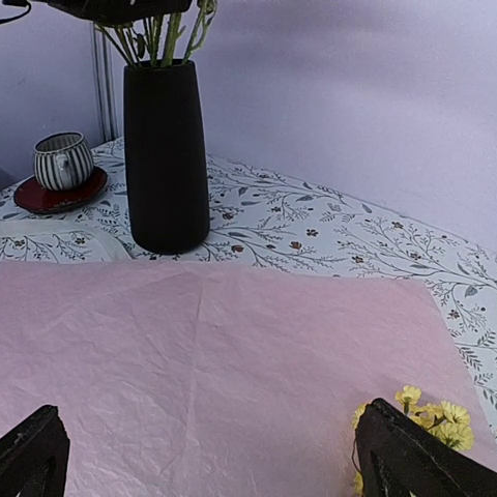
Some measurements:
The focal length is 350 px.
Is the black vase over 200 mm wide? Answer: No
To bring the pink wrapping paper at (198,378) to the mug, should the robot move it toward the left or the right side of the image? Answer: left
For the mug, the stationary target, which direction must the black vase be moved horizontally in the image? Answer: left
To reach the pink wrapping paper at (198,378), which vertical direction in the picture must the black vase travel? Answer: down
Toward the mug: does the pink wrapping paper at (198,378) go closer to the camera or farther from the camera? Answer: farther
